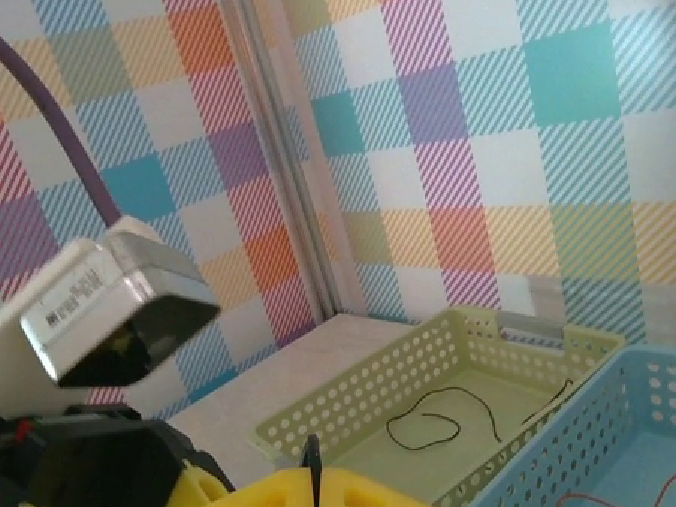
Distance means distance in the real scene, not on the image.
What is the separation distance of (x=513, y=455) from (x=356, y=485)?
0.39 metres

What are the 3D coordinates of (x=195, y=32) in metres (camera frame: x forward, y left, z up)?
(0.854, 0.208, 0.320)

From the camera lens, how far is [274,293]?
0.96 m

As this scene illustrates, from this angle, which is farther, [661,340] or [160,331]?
[661,340]

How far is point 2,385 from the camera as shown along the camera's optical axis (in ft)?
0.54

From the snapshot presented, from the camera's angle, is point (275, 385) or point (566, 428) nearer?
point (566, 428)

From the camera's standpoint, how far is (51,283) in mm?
157

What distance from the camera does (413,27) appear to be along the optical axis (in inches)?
27.78

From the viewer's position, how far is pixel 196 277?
0.588 feet

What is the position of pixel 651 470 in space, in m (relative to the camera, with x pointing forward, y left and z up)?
(0.471, -0.249, -0.173)

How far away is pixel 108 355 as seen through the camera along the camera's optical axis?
0.517 ft

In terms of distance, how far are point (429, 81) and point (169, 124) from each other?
368 mm

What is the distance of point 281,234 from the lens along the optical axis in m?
0.97

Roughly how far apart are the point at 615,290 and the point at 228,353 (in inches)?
21.69

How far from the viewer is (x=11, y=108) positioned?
693 mm

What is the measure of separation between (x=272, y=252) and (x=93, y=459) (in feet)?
2.57

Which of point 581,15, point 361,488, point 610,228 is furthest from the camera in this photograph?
point 610,228

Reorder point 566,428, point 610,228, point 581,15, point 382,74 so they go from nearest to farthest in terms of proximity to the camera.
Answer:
point 566,428
point 581,15
point 610,228
point 382,74

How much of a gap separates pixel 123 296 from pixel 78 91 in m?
0.69

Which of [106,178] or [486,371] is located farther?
[106,178]

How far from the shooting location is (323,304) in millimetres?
1016

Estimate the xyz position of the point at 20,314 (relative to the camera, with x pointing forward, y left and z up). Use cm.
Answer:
(15.8, 8.9, -1.7)

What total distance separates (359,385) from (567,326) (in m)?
0.21
